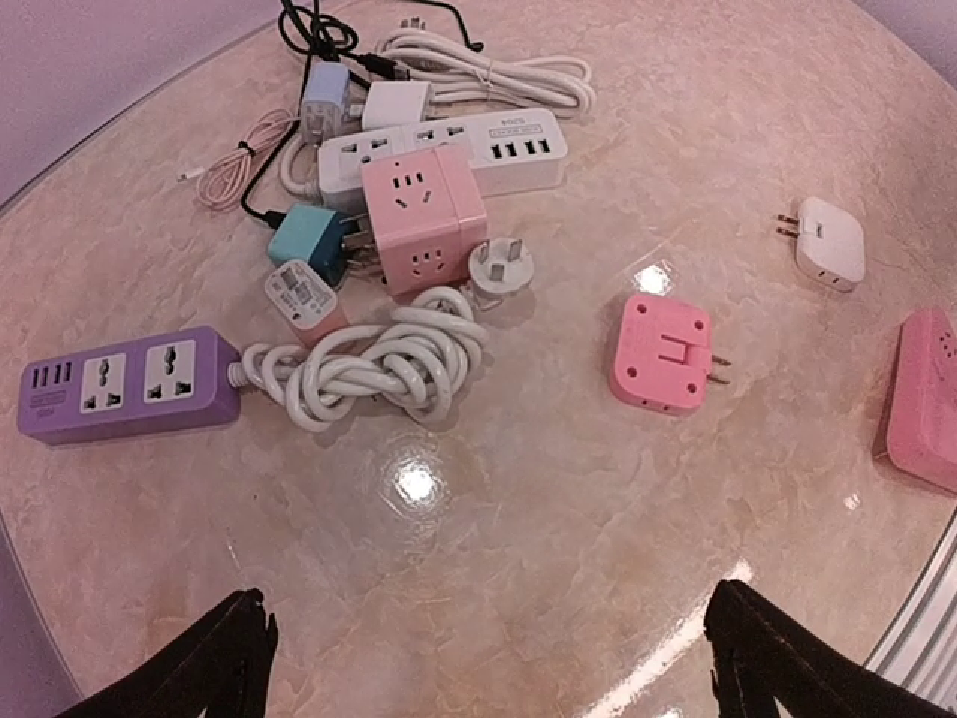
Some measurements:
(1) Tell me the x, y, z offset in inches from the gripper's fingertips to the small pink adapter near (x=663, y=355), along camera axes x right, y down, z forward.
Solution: (3.9, -2.1, 7.4)
